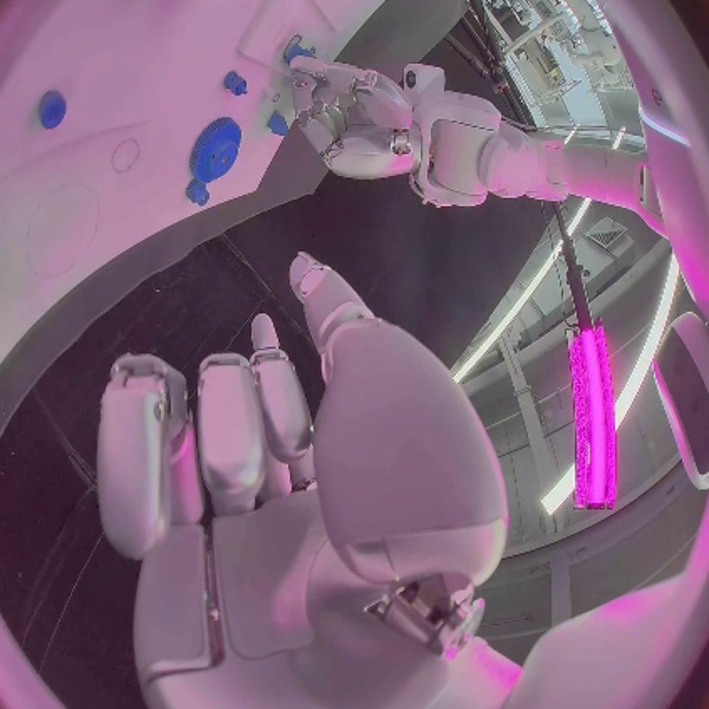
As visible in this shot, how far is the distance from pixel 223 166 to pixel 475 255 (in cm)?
125.0

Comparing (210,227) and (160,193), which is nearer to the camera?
(160,193)

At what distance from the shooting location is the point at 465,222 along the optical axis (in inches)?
39.77

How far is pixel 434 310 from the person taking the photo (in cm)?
122.4

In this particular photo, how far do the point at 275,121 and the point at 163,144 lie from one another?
0.155m

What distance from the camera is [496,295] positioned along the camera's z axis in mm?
1237

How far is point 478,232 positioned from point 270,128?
1.160m

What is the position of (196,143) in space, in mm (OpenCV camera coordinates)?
(-143, -161, 143)

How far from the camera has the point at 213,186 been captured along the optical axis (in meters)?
0.223

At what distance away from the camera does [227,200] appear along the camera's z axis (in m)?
0.278

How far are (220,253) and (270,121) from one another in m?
0.576

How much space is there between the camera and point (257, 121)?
200 millimetres

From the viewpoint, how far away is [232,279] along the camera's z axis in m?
0.708

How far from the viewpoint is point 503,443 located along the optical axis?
8.315 ft

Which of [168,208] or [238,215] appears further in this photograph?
[238,215]

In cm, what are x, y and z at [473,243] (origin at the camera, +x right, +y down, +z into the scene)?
(64.4, -46.7, 107.5)

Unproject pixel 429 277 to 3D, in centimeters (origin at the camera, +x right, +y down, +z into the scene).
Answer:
(39.8, -32.0, 113.2)

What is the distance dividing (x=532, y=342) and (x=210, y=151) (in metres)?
3.614

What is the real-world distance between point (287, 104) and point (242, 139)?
7.6 centimetres

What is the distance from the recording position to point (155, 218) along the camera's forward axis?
0.525 ft
